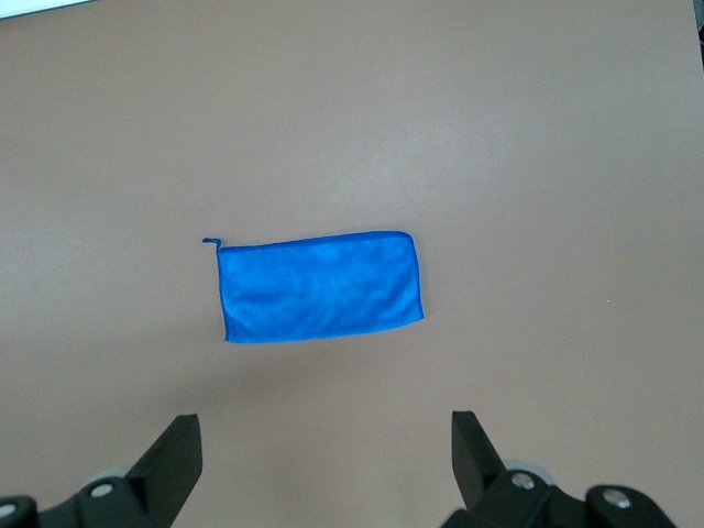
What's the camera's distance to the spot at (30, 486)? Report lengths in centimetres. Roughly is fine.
About 65 cm.
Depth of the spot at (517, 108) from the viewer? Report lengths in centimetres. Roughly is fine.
About 62 cm.
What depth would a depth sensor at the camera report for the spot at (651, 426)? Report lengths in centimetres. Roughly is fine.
About 66 cm.
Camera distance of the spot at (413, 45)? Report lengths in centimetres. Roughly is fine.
About 61 cm.
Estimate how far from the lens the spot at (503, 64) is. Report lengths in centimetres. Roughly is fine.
About 61 cm.
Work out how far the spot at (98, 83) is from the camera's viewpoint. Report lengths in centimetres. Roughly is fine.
About 61 cm.
